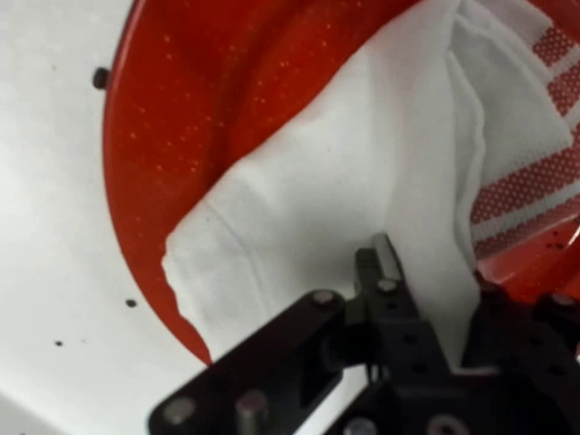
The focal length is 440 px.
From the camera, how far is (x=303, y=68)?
6.20 inches

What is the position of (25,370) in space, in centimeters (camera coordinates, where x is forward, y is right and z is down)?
(22.6, -12.8, 7.4)

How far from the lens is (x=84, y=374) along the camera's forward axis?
23.0 centimetres

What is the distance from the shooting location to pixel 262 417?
8.4 cm

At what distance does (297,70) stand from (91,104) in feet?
0.256

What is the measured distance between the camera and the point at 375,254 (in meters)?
0.156

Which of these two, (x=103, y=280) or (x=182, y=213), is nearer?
(x=182, y=213)

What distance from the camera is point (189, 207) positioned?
0.168 meters

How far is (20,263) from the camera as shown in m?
0.200

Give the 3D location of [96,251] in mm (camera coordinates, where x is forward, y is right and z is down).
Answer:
(199, -83, 15)

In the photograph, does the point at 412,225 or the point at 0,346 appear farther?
the point at 0,346

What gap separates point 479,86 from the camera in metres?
0.145

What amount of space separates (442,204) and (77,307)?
0.169m

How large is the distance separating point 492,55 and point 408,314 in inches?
3.65

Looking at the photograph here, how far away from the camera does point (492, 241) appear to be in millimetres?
154

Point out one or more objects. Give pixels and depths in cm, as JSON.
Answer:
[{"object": "white cloth", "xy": [313, 175], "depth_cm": 15.4}]

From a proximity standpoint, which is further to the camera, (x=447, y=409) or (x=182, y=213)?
(x=182, y=213)
